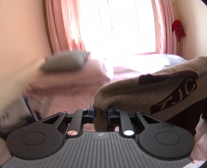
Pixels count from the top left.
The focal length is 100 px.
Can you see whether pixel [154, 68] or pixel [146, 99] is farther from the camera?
Pixel [154, 68]
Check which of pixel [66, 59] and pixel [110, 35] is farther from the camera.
Pixel [110, 35]
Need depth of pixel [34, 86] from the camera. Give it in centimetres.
69.6 cm
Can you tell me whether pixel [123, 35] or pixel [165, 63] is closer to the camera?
Pixel [165, 63]
